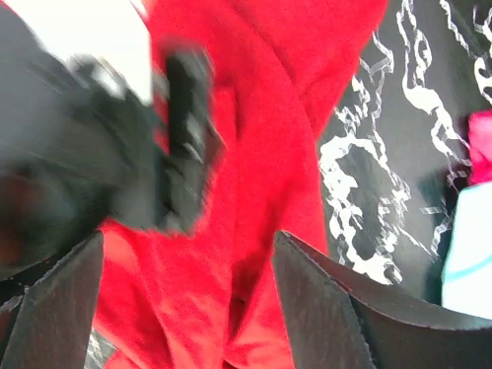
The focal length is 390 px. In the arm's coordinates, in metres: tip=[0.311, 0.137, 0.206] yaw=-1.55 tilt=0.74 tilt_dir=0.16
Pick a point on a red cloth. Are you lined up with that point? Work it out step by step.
Red cloth: at (485, 124)
Spot straight below the gripper: (200, 213)
Error right in the image ≈ 0.211 m
Error up in the image ≈ 0.047 m
Image right, in the arm's axes = (cos(yaw), sin(yaw)) = (cos(-1.55), sin(-1.55)) = (0.021, -1.000)
Image up, in the arm's axes = (-sin(yaw), cos(yaw)) = (1.000, 0.021)
Move = error right × image right + error up × image up = 0.211 × (0.021, -1.000) + 0.047 × (1.000, 0.021) = (0.051, -0.210) m
New position = tip + move = (0.311, 0.137) + (0.051, -0.210) = (0.362, -0.073) m
Length of the move = √(0.051² + (-0.210)²) = 0.216 m
Lined up (within 0.02 m)? 0.216 ≥ 0.02, so no
